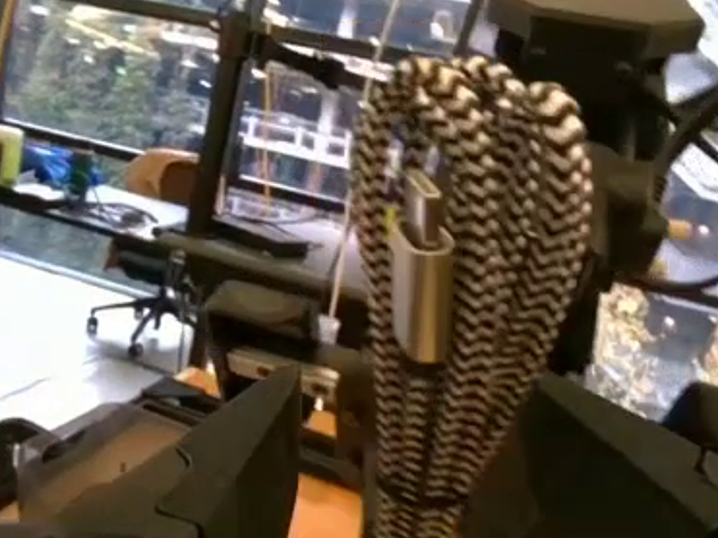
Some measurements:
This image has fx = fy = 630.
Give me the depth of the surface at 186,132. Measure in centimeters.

It's 356.4cm away.

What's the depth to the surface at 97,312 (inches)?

Estimated at 139.2in.

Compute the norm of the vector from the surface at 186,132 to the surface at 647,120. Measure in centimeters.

Approximately 359.6cm.

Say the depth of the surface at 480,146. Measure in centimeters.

Approximately 8.7cm.

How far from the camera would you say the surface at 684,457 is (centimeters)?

Close to 7.2cm.

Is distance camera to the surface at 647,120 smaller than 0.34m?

Yes

